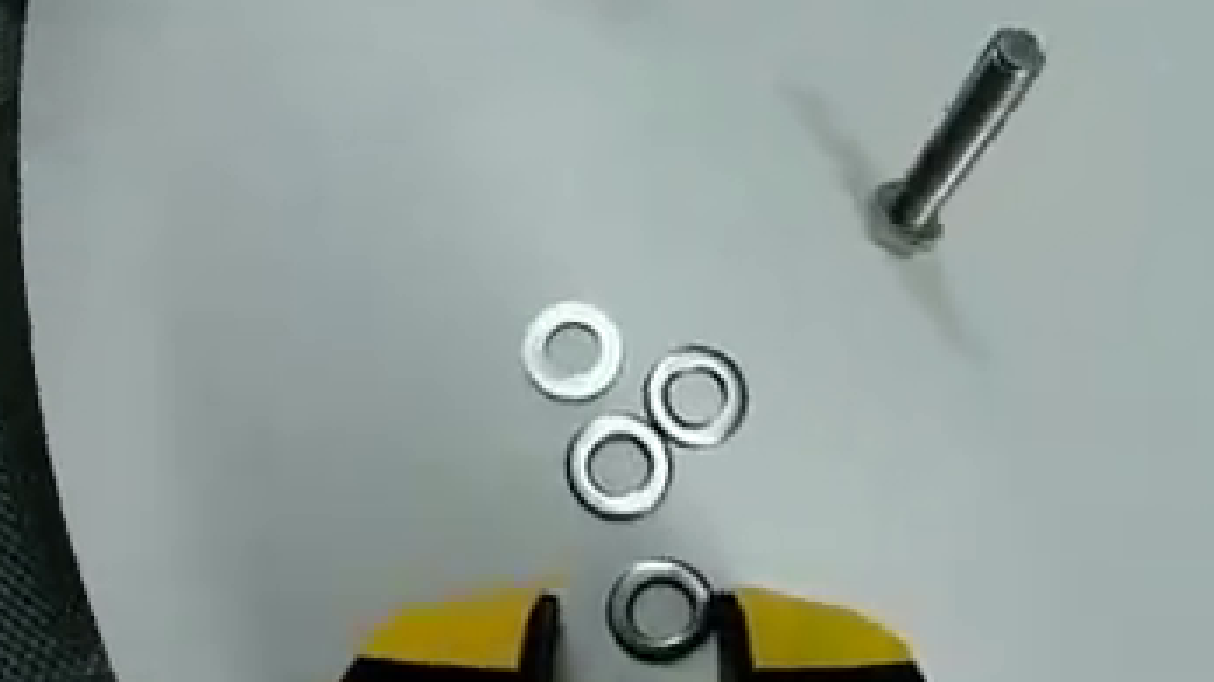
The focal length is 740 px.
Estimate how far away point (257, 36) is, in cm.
18.0
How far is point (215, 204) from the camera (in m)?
0.16
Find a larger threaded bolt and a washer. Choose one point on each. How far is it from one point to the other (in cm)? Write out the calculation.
Larger threaded bolt: at (1012, 61), depth: about 9.9 cm
Washer: at (575, 386), depth: about 14.1 cm
Difference in the image plane: about 8.8 cm
Depth difference = 14.1 - 9.9 = 4.2 cm
Distance = sqrt(difference in the image plane^2 + depth difference^2) = sqrt(8.8^2 + 4.2^2) = 9.8 cm
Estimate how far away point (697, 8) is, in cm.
18.0
